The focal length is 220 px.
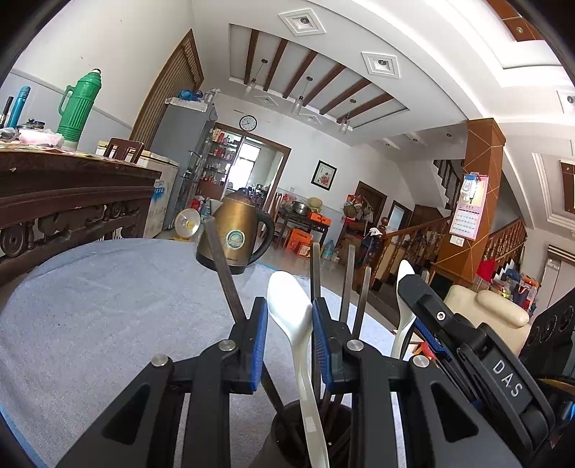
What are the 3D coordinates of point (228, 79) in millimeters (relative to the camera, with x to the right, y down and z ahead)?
(-1006, -2908, 2930)

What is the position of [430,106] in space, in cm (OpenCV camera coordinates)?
(174.5, -170.9, 184.4)

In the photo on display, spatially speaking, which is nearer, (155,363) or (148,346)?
(155,363)

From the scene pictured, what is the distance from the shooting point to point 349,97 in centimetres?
257.4

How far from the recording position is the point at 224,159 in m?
4.045

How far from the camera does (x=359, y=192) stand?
473.5 centimetres

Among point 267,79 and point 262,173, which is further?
point 262,173

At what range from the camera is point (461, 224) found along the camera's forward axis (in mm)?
1655

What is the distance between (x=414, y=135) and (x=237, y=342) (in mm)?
4233

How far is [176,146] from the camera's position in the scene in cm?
228.0

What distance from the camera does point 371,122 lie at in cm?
307.7

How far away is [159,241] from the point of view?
59.2cm

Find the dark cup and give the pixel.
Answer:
(288, 432)

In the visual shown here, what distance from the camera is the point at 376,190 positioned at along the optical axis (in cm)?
481.5

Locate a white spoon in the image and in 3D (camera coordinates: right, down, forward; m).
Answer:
(293, 317), at (0.004, 0.040, 0.122)

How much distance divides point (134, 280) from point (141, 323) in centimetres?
12.9

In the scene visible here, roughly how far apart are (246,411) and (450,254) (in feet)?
7.408

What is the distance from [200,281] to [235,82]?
3.968 meters

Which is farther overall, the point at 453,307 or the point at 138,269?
the point at 453,307
